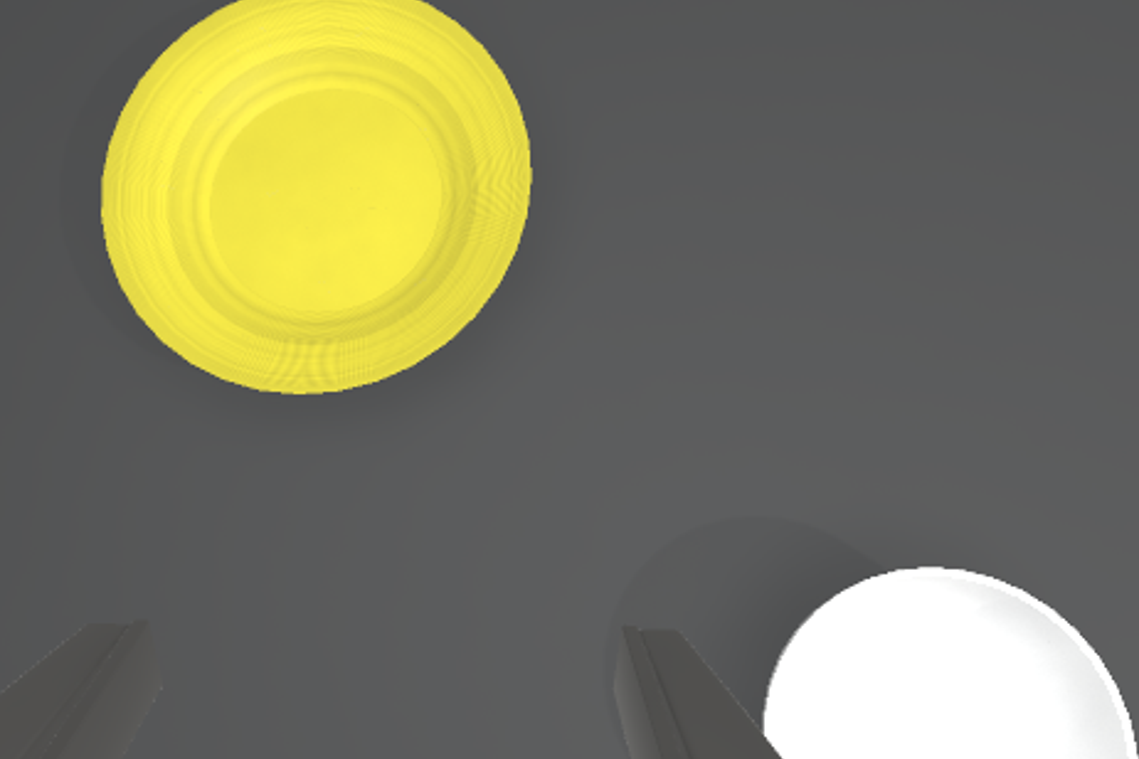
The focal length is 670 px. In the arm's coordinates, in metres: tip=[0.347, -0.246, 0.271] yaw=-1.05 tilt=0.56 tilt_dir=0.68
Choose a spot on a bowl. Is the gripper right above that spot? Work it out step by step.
Bowl: at (955, 725)
Spot straight below the gripper: (485, 557)
Gap right in the image ~ 0.203 m
Gap up in the image ~ -0.067 m
Image right, in the arm's axes = (cos(yaw), sin(yaw)) = (cos(-1.05), sin(-1.05)) = (0.498, -0.867)
Image up, in the arm's axes = (-sin(yaw), cos(yaw)) = (0.867, 0.498)
Move = gap right * image right + gap up * image up = 0.203 * (0.498, -0.867) + (-0.067) * (0.867, 0.498) = (0.043, -0.209) m
Goal = tip + move = (0.347, -0.246) + (0.043, -0.209) = (0.390, -0.455) m
Length of the move = sqrt(0.043**2 + (-0.209)**2) = 0.213 m
Lined up (within 0.02 m)? 0.213 >= 0.02, so no
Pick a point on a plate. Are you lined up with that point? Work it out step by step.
Plate: at (316, 188)
Spot straight below the gripper: (485, 557)
Gap right in the image ~ -0.089 m
Gap up in the image ~ 0.181 m
Image right, in the arm's axes = (cos(yaw), sin(yaw)) = (cos(-1.05), sin(-1.05)) = (0.498, -0.867)
Image up, in the arm's axes = (-sin(yaw), cos(yaw)) = (0.867, 0.498)
Move = gap right * image right + gap up * image up = -0.089 * (0.498, -0.867) + 0.181 * (0.867, 0.498) = (0.113, 0.167) m
Goal = tip + move = (0.347, -0.246) + (0.113, 0.167) = (0.460, -0.079) m
Length of the move = sqrt(0.113**2 + 0.167**2) = 0.202 m
Lined up (within 0.02 m)? 0.202 >= 0.02, so no
